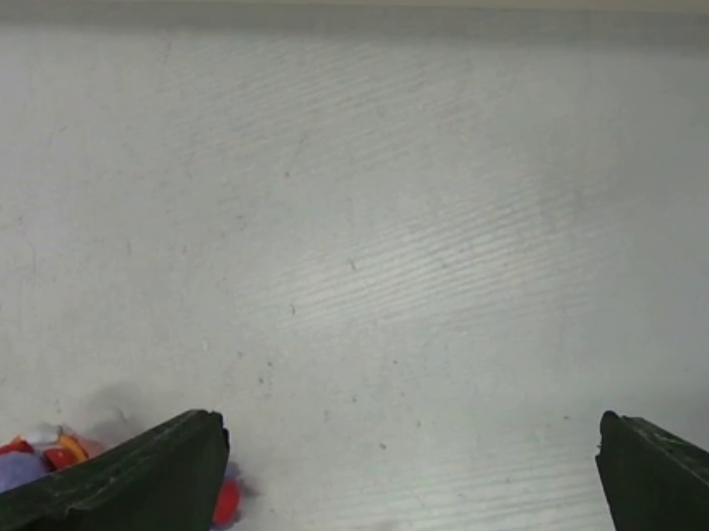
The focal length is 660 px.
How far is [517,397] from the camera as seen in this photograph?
28.8 cm

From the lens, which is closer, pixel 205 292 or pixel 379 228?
pixel 379 228

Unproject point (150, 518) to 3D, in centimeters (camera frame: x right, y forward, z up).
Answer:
(-2.9, 9.5, -3.6)

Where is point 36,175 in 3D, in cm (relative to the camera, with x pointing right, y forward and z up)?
(-18.2, 39.6, 5.1)

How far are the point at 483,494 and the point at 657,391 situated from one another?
0.09m

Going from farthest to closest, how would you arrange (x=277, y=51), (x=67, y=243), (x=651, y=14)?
1. (x=67, y=243)
2. (x=277, y=51)
3. (x=651, y=14)

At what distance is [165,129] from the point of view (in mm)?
364

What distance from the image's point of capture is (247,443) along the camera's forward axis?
0.34 m

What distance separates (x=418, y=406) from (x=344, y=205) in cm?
10.2

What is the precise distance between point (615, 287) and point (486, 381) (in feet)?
0.23

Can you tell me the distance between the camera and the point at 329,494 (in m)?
0.32

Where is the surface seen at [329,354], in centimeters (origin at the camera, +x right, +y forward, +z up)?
(-1.2, 32.3, -4.3)

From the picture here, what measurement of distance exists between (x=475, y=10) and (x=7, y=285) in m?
0.30

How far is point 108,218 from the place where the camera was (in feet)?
1.23

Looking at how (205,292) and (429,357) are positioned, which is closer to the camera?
(429,357)

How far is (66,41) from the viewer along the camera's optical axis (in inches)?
15.43

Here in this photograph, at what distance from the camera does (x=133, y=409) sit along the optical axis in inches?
14.35

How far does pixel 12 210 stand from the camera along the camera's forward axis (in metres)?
0.40

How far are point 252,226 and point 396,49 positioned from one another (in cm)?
11.2

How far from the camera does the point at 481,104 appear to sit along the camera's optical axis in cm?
30.0

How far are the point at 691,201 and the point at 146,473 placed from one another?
0.804ft

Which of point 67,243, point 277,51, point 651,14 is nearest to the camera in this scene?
point 651,14

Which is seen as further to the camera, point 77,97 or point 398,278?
point 77,97
